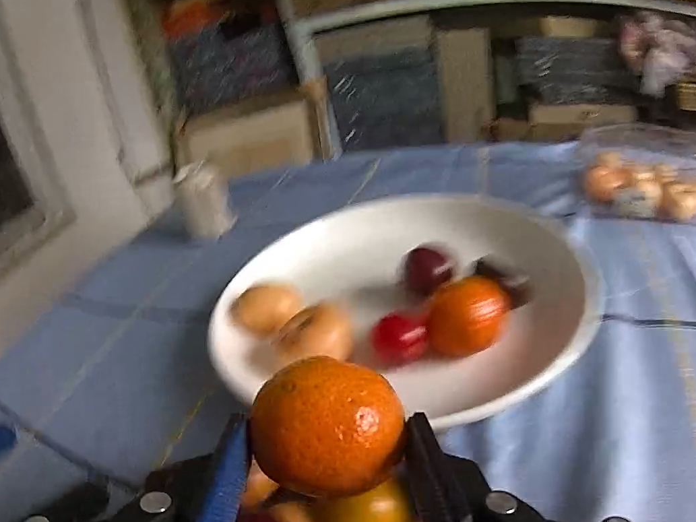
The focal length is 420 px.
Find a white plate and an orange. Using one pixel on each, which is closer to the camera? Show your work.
White plate: pixel (350, 253), depth ≈ 35.3 cm
Orange: pixel (327, 420), depth ≈ 10.6 cm
Comparison: 10.6 < 35.3
Answer: orange
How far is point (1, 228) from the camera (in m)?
1.057
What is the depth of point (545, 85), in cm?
96.8
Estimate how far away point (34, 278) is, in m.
1.090
